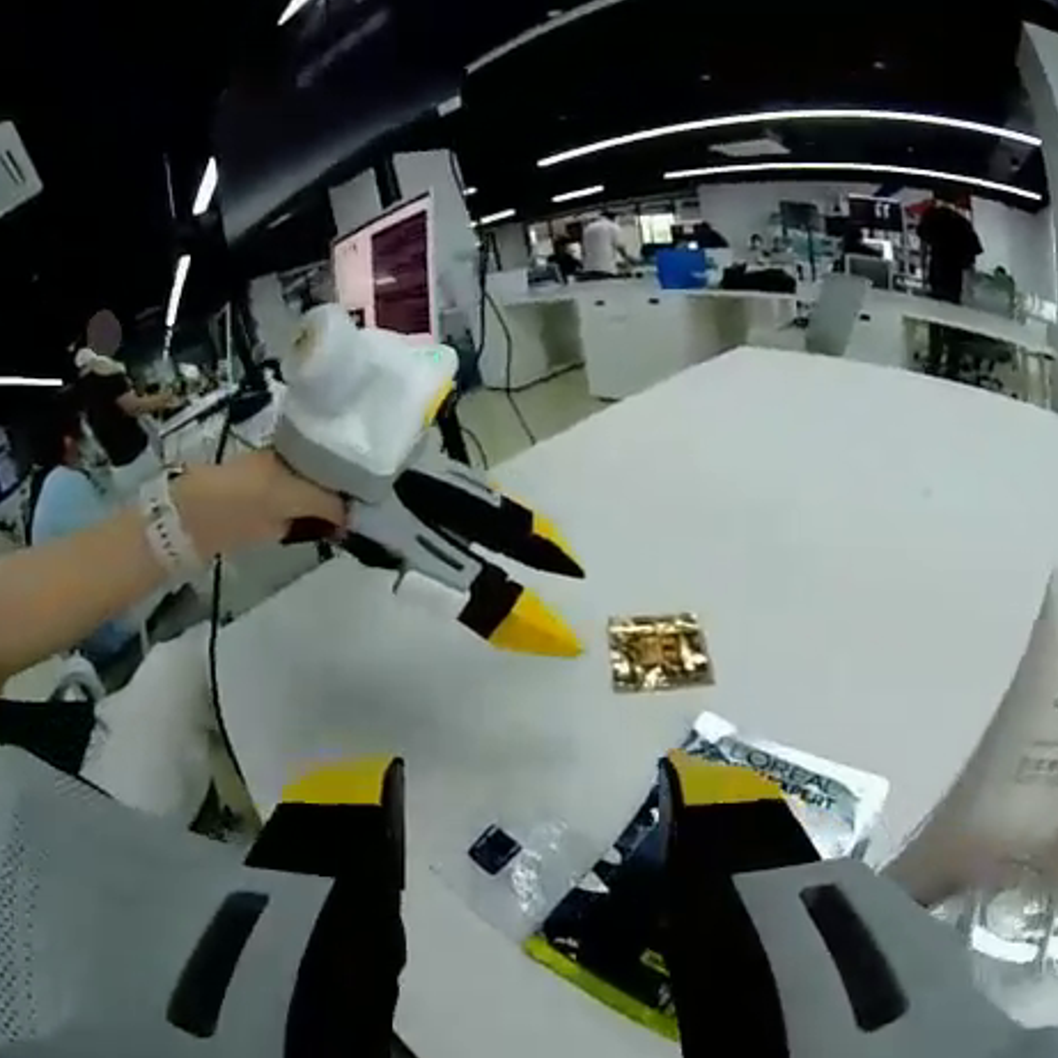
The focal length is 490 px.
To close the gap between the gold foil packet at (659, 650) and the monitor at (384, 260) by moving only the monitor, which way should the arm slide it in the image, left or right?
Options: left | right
right
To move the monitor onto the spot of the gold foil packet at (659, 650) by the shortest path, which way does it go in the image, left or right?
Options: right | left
right
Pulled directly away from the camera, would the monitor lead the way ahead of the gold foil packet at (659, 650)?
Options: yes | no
yes
